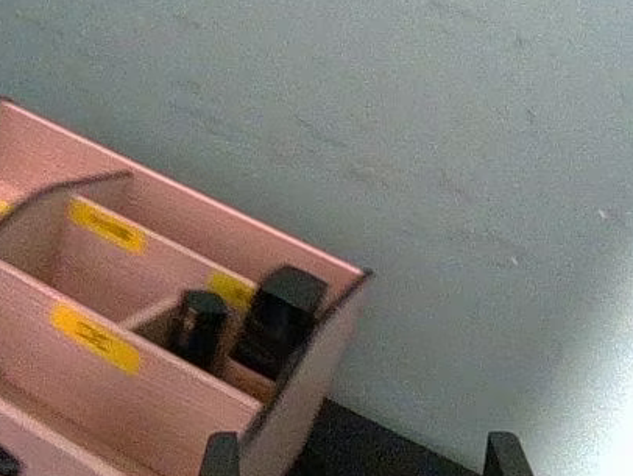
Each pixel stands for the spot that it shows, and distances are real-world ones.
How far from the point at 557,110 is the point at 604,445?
9.42 inches

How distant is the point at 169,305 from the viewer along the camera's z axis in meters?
0.321

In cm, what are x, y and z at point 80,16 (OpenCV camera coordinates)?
(-17.8, -16.7, 47.0)

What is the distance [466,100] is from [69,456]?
12.08 inches

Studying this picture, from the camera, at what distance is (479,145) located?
40.2 centimetres

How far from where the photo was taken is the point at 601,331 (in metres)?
0.407

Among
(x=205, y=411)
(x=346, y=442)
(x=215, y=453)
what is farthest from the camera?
(x=346, y=442)

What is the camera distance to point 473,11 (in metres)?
0.383

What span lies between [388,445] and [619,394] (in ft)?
0.539

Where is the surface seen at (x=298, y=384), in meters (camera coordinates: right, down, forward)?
(-0.008, 0.068, 0.282)

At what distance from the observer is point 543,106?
38.4 centimetres

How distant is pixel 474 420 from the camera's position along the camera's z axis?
0.453 meters

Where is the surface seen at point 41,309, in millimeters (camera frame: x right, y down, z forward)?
(-128, 34, 288)

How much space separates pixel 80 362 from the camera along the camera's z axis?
287 mm

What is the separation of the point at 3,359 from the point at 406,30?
11.93 inches

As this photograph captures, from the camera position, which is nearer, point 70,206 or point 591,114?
point 70,206

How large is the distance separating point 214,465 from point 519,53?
0.326 meters

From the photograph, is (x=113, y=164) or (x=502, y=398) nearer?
(x=113, y=164)

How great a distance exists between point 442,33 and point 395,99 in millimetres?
50

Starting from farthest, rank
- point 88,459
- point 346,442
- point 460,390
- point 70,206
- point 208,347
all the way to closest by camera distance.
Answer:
point 460,390
point 346,442
point 70,206
point 208,347
point 88,459

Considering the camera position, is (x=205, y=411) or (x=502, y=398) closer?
(x=205, y=411)

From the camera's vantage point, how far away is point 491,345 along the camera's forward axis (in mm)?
434

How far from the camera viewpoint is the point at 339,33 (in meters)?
0.413
